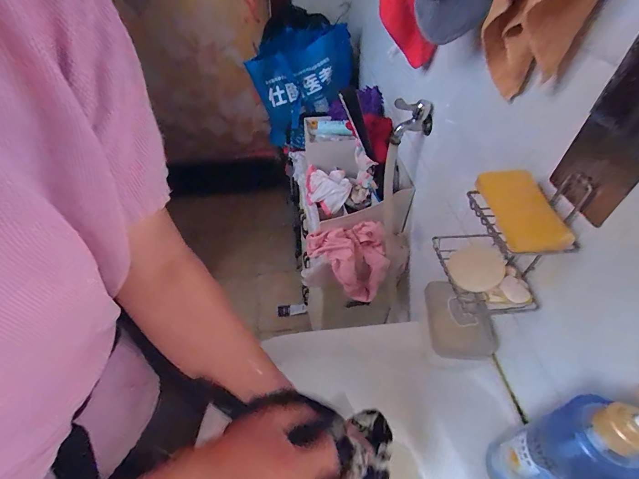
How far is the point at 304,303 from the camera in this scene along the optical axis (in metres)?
1.378

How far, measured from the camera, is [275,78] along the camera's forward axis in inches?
38.23

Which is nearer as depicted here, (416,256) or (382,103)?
(416,256)

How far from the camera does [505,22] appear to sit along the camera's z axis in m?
0.368

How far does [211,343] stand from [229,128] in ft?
6.305

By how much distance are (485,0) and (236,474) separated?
0.591m

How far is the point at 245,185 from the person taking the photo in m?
1.925

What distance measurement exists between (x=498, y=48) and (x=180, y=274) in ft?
1.479

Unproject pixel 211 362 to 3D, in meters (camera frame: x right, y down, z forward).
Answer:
(-0.109, 0.124, 0.337)

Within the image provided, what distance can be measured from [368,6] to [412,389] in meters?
1.110

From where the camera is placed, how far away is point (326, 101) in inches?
41.09

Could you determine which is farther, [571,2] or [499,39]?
[499,39]

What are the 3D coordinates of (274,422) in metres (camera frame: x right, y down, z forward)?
(-0.044, 0.177, 0.323)

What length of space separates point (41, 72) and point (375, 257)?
728 mm

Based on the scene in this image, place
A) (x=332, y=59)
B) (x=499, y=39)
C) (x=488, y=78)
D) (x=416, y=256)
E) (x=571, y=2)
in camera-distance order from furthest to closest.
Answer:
(x=332, y=59) > (x=416, y=256) > (x=488, y=78) > (x=499, y=39) > (x=571, y=2)

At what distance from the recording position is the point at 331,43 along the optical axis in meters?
1.016

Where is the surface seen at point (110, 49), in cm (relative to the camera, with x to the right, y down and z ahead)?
(-12.6, -11.4, 20.1)

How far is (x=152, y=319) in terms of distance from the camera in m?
0.331

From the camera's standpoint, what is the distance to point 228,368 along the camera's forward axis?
0.339 m

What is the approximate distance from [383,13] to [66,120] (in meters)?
0.608

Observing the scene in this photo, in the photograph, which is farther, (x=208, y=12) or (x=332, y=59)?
(x=208, y=12)

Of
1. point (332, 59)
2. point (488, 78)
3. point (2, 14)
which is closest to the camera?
point (2, 14)

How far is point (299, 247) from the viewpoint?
5.054 ft
